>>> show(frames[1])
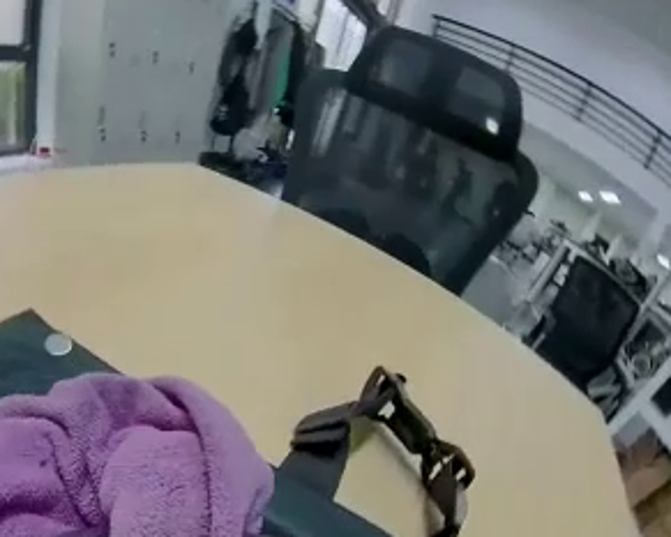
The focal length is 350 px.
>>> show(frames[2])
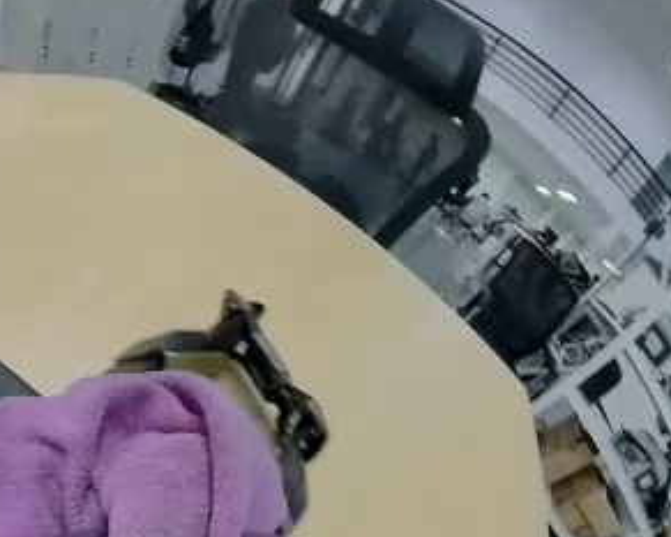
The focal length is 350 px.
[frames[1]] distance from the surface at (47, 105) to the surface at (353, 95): 1.95m
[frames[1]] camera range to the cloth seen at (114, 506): 0.07m
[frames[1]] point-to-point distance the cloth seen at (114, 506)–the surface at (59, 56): 2.34m
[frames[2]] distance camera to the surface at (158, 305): 0.21m
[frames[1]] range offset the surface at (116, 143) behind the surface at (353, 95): 0.93m
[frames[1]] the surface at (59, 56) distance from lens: 1.47m
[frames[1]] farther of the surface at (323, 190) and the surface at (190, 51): the surface at (190, 51)
